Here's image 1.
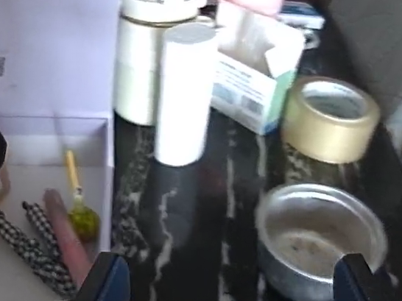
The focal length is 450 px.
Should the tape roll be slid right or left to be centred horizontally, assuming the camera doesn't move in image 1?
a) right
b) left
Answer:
b) left
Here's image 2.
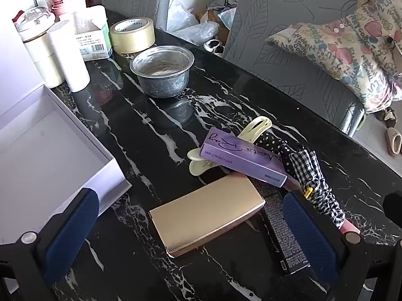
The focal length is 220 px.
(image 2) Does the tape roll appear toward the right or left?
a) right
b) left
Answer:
b) left
